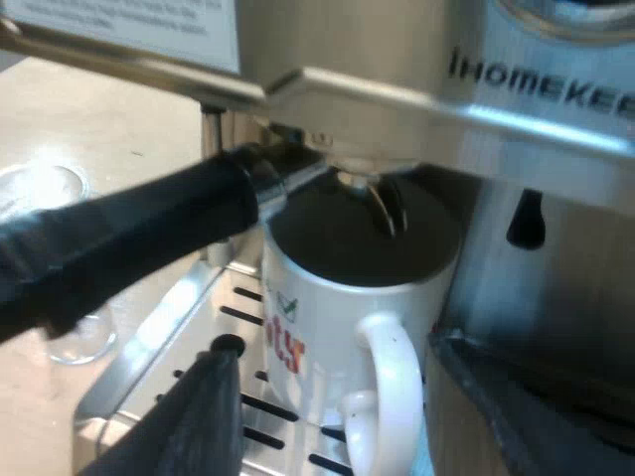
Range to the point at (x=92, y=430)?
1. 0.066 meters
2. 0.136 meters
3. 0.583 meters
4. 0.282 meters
4
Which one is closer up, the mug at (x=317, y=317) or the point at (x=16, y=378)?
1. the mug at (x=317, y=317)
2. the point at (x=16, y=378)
1
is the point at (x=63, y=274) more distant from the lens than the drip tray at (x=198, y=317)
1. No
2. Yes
1
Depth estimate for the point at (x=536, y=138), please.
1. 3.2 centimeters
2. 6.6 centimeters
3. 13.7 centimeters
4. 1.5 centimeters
3
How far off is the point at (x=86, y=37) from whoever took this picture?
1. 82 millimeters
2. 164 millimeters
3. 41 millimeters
2
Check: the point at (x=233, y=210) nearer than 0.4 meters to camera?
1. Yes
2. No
1
